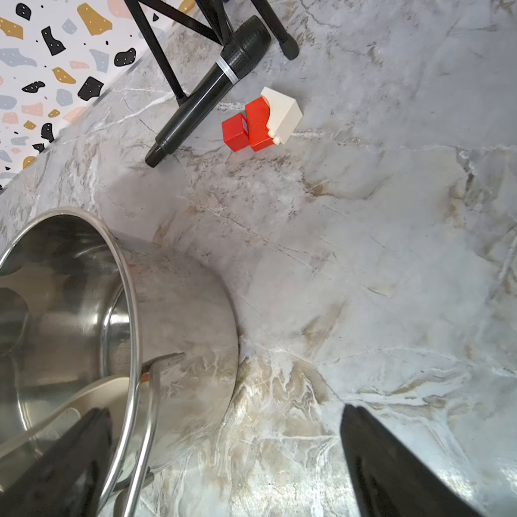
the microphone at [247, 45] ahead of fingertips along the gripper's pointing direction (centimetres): 37.4
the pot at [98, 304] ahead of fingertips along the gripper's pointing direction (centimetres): 27.5
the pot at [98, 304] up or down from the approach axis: down
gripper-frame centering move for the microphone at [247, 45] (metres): right by 0.021, then up by 0.147
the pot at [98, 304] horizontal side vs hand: left
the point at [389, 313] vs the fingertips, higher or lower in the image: higher
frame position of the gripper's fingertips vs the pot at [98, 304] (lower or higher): lower
